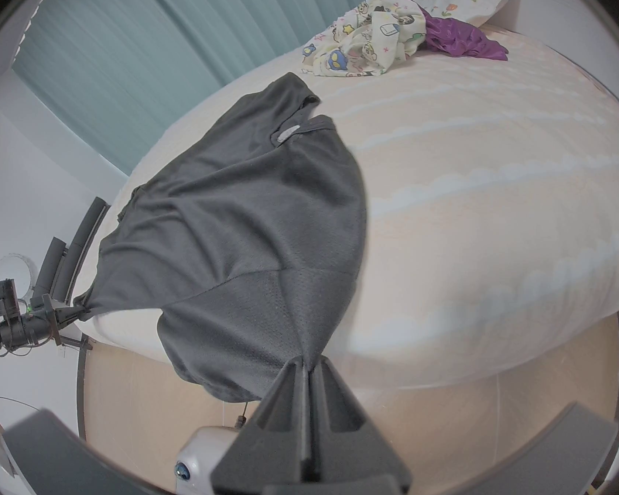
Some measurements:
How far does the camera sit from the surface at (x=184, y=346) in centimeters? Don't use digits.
Twelve centimetres.
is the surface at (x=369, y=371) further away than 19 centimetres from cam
No.
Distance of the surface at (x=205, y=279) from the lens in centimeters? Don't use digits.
Fifteen centimetres.
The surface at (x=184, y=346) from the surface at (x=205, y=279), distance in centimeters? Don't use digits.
Six centimetres.
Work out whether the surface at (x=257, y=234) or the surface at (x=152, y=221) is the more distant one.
The surface at (x=152, y=221).
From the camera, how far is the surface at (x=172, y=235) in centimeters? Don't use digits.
Twenty centimetres.
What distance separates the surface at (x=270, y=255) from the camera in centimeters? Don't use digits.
Thirteen centimetres.
